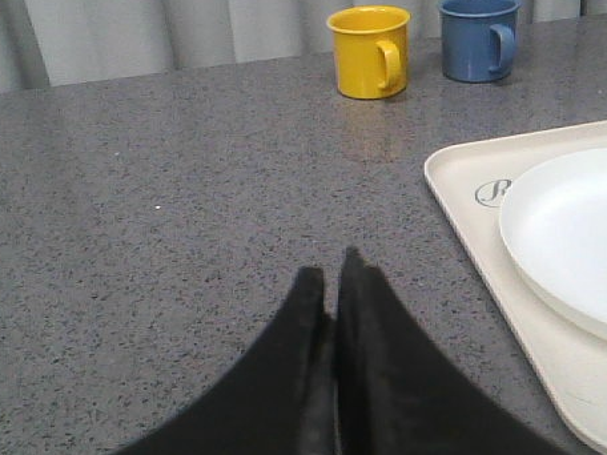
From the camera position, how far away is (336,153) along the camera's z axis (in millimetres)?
513

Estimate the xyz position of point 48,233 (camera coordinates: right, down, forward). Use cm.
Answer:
(-17.3, 0.3, 46.0)

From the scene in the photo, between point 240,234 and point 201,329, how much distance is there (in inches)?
3.40

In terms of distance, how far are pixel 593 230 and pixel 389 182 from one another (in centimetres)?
14.1

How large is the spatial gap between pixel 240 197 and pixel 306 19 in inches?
12.48

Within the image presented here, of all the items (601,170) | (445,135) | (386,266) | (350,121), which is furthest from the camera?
(350,121)

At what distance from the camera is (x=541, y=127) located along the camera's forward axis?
0.512m

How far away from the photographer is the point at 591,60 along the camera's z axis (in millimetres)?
615

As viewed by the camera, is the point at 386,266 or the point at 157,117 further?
the point at 157,117

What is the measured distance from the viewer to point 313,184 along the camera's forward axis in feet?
1.565

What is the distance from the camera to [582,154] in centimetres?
43.0

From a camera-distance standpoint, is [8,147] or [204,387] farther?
[8,147]

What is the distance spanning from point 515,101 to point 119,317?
374 mm

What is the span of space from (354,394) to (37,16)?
2.215 feet

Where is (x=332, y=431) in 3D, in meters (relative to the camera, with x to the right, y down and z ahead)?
(0.004, 0.025, 0.084)

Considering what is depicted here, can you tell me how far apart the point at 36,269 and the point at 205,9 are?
1.230 ft

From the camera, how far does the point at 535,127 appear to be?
513mm

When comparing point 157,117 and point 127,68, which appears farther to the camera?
point 127,68

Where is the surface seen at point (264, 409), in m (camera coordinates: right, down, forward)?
(-0.004, 0.020, 0.075)

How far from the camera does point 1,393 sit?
34.4cm

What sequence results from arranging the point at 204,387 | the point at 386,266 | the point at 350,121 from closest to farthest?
the point at 204,387 < the point at 386,266 < the point at 350,121

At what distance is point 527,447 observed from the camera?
0.220 feet

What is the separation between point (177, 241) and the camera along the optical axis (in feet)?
1.424
